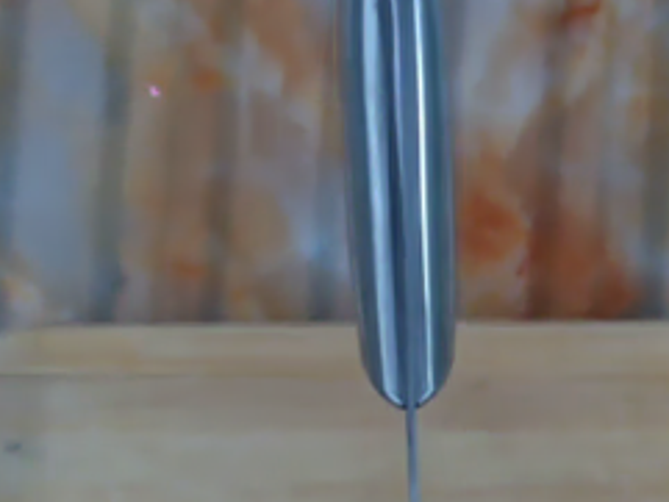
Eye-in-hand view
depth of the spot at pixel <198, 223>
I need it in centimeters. 47.0 centimeters
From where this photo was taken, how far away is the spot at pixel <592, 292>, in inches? 17.9 inches
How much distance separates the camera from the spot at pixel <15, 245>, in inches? 18.7 inches
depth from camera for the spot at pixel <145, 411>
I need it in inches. 17.5 inches
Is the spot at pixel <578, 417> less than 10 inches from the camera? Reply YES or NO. NO
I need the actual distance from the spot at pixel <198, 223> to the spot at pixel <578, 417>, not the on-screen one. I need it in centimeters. 15.6 centimeters
